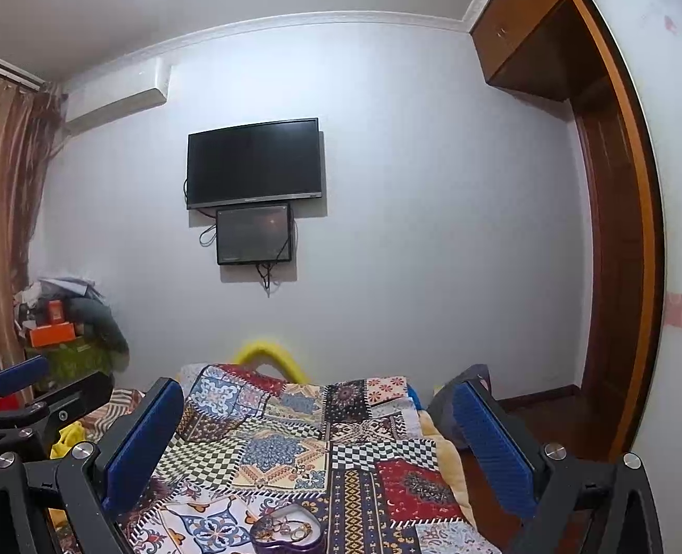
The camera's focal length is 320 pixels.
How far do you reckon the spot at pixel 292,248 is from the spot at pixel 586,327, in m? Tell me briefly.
Best guess: 1.96 metres.
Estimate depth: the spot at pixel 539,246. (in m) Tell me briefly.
1.68 metres or so.
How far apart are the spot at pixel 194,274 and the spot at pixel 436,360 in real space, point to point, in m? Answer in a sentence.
The distance is about 1.43 metres.
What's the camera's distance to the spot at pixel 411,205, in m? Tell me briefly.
Roughly 1.65 metres from the viewpoint.
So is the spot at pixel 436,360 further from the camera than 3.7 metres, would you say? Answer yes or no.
No
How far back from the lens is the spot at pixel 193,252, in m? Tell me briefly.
About 1.64 metres.
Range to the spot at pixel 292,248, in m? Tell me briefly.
Approximately 1.62 metres.
